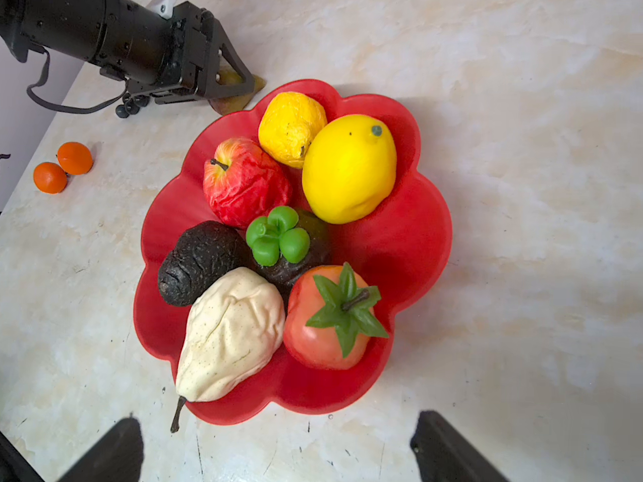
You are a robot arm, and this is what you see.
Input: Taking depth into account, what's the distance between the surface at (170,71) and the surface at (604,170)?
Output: 33.5 cm.
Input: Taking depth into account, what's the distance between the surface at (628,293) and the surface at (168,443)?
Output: 33.2 cm.
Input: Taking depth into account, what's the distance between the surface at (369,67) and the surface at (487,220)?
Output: 18.4 cm.
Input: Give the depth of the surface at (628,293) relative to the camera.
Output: 21.4 cm.
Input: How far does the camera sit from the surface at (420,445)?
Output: 21.2 cm.
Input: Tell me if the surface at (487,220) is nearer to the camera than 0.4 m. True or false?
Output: True.
